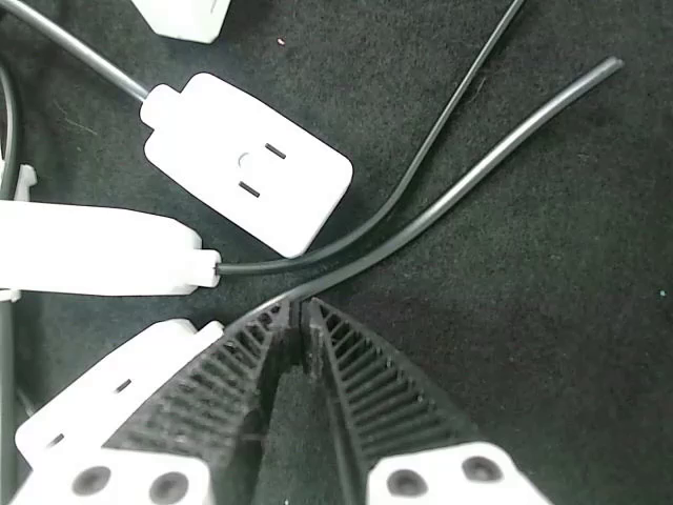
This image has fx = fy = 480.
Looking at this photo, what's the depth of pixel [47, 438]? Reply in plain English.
Pixel [47, 438] sits 0.121 meters from the camera.
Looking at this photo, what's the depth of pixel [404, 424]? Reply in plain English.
Pixel [404, 424] sits 0.088 meters from the camera.
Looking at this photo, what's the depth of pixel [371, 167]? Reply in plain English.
Pixel [371, 167] sits 0.137 meters from the camera.
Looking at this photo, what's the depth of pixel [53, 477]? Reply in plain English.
Pixel [53, 477] sits 0.072 meters from the camera.
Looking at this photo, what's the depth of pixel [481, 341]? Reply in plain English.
Pixel [481, 341] sits 0.132 meters from the camera.
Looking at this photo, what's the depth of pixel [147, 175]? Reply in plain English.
Pixel [147, 175] sits 0.140 meters from the camera.
